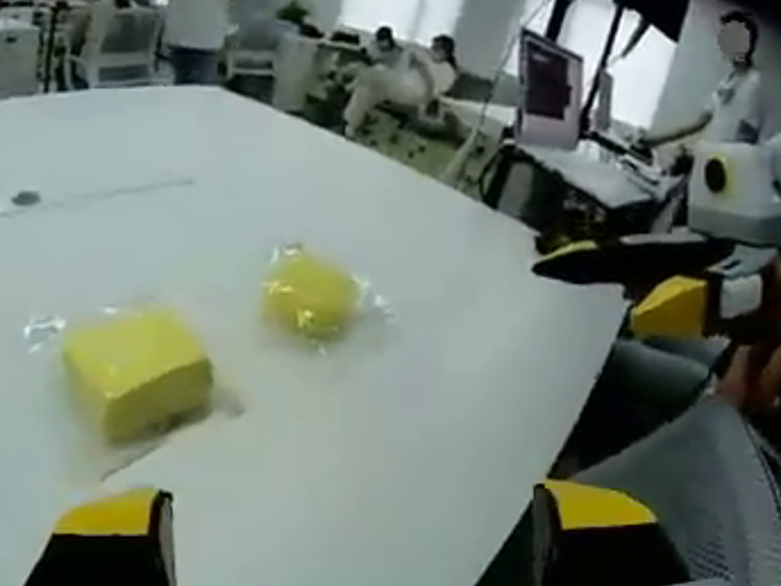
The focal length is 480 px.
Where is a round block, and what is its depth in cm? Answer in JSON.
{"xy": [312, 294], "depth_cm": 40.9}
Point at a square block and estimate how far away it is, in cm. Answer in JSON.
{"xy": [139, 369], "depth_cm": 27.6}
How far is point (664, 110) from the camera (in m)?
3.620
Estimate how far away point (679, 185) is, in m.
1.845
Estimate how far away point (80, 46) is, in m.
2.387
